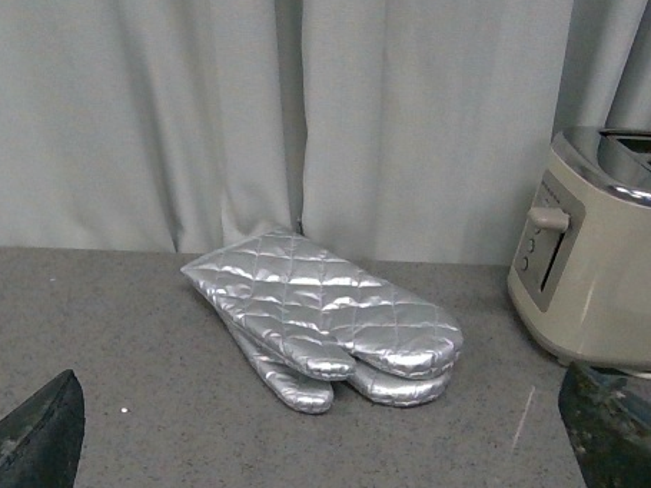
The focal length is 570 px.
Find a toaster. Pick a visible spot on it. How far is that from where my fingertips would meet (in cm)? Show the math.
Where the fingertips would meet: pixel (319, 382), depth: about 10.2 cm
Toaster: pixel (613, 278), depth: about 47.2 cm
Forward = object depth - fingertip depth = 47.2 - 10.2 = 37.0 cm
Right of the fingertips: about 28.3 cm
Down from the fingertips: about -1.9 cm
Total distance = sqrt(forward^2 + right^2 + down^2) = sqrt(37.0^2 + 28.3^2 + (-1.9)^2) = 46.6 cm
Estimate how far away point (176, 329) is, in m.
0.572
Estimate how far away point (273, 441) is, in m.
0.454
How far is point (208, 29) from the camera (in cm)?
55.4
